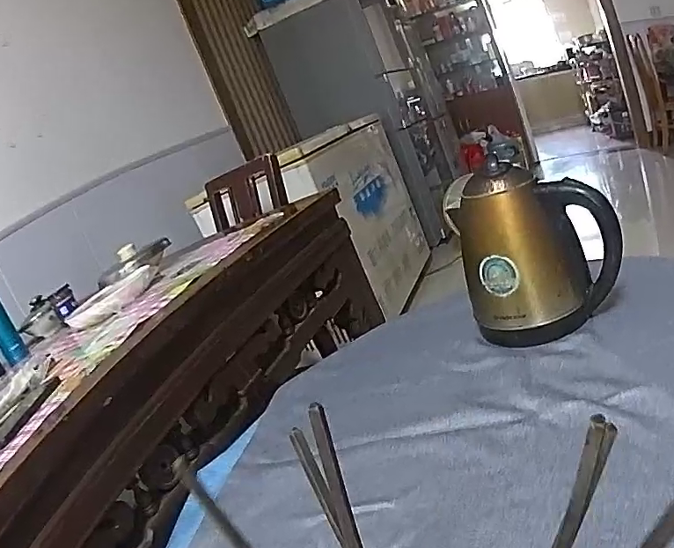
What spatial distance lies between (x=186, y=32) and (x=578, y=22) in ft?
10.894

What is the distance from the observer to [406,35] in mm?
3912

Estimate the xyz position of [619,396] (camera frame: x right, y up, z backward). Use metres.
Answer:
(0.279, -0.111, -0.474)

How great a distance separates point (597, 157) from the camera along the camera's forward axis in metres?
3.953

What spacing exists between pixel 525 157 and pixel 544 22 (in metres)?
1.344

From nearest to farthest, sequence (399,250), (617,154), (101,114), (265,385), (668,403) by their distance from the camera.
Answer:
(668,403) → (265,385) → (101,114) → (399,250) → (617,154)

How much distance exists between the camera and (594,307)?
2.046 feet

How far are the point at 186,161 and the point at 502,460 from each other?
86.00 inches

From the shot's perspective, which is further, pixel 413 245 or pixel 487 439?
pixel 413 245

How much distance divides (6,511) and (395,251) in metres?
2.218

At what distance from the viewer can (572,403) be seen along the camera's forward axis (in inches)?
19.45

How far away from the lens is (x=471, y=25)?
169.02 inches

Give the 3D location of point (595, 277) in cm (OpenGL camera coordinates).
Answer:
(31.9, 0.8, -62.6)

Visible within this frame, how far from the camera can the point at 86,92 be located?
1909 millimetres

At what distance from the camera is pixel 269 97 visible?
10.084 ft

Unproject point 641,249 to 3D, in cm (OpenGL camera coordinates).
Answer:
(132.2, 17.4, -214.5)

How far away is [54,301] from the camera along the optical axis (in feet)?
3.821

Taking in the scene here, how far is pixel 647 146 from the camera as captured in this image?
12.772ft

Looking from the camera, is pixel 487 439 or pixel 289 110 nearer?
pixel 487 439

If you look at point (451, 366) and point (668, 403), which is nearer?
point (668, 403)

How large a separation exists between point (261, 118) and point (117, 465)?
265.5cm

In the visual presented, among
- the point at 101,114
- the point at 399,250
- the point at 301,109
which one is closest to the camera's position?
the point at 101,114

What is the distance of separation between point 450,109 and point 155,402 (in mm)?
4269
